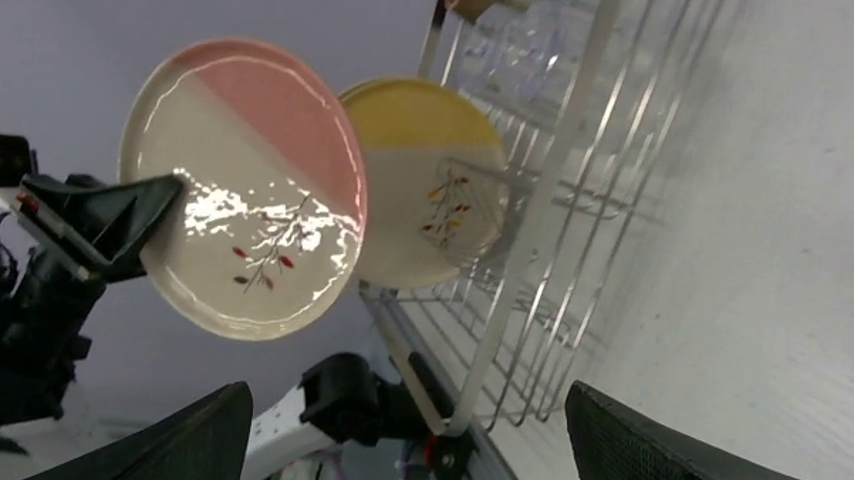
How far should the end effector advance along its axis to be level with the cream-and-yellow plate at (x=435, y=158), in inches?

15.0in.

What lateral offset separates the cream-and-yellow plate from the gripper's fingertips, in inches?

Right 1.0in.

